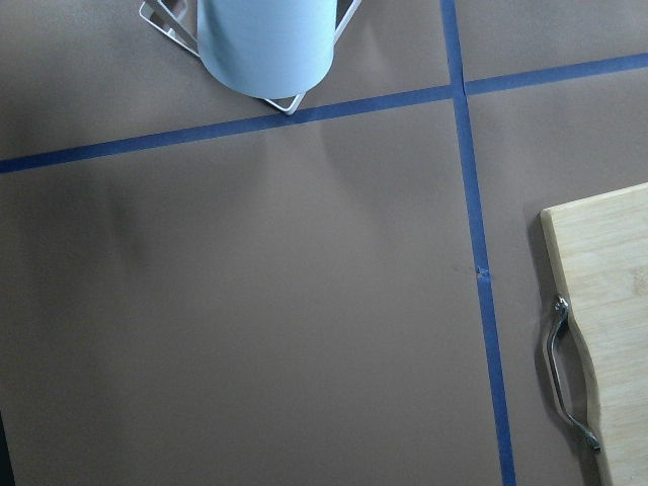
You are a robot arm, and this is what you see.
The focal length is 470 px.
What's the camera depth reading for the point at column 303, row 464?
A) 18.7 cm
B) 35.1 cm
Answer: B)
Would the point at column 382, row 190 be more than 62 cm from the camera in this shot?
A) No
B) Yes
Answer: A)
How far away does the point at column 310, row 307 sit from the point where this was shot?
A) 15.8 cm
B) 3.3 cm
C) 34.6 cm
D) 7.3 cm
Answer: C)
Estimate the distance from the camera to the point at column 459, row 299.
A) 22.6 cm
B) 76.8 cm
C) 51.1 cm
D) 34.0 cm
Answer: D)
